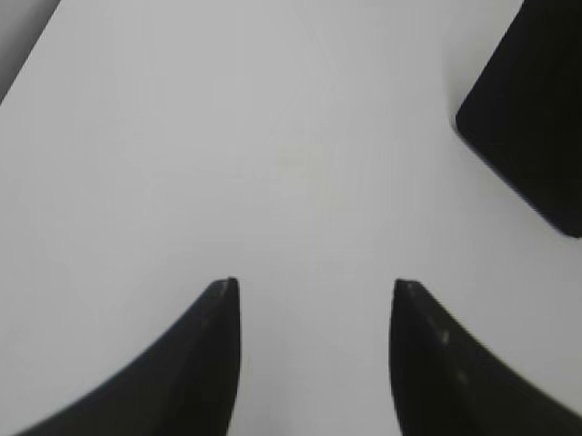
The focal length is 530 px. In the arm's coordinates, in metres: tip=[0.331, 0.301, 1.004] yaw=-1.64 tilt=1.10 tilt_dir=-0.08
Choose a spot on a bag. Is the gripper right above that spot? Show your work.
Bag: at (562, 100)
Where the gripper would land: below the image
Offset right in the image ≈ 0.189 m
Offset up in the image ≈ 0.253 m
Image right, in the arm's axes = (cos(yaw), sin(yaw)) = (cos(-1.64), sin(-1.64)) = (-0.069, -0.998)
Image up, in the arm's axes = (-sin(yaw), cos(yaw)) = (0.998, -0.069)
Move = offset right * image right + offset up * image up = 0.189 * (-0.069, -0.998) + 0.253 * (0.998, -0.069) = (0.239, -0.206) m
Goal = tip + move = (0.331, 0.301) + (0.239, -0.206) = (0.570, 0.095) m
Length of the move = sqrt(0.239^2 + (-0.206)^2) = 0.316 m
Lined up (within 0.02 m)? 0.316 >= 0.02, so no
